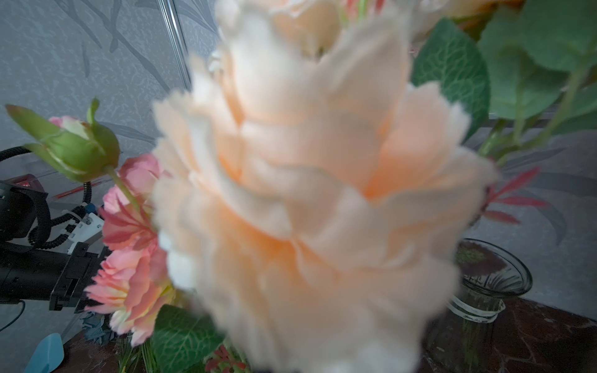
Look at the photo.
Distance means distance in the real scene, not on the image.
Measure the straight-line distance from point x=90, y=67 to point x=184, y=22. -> 0.289m
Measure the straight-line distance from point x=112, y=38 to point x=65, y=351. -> 0.737m
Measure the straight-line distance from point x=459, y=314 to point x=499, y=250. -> 0.110m
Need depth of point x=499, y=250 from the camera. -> 0.317m
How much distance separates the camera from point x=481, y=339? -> 0.324m
